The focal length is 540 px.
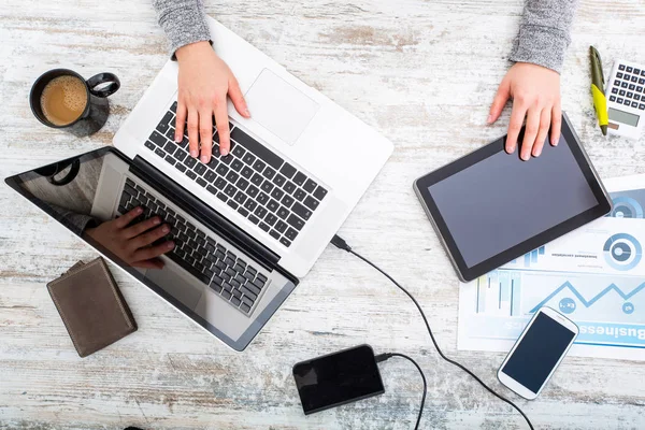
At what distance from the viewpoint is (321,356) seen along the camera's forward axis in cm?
94

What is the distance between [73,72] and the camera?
0.87 m

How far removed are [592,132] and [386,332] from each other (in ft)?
1.64

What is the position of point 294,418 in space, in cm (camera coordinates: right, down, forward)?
(-5, 36, 95)

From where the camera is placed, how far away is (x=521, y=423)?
932 millimetres

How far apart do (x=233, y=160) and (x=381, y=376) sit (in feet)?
1.48

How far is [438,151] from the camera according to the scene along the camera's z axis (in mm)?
938

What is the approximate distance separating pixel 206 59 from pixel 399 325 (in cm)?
56

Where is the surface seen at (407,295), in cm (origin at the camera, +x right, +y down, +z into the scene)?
(15, 14, 94)

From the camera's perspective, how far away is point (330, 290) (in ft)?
3.11

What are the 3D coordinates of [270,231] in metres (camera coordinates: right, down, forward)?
(-0.09, 0.03, 0.89)

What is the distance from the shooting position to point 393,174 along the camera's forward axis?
94 centimetres

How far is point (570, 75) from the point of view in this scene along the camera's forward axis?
0.93 m

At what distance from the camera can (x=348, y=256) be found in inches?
37.1

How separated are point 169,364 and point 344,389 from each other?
0.31m

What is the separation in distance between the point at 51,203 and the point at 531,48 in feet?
2.70

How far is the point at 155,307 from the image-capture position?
37.8 inches

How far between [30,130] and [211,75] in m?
0.36
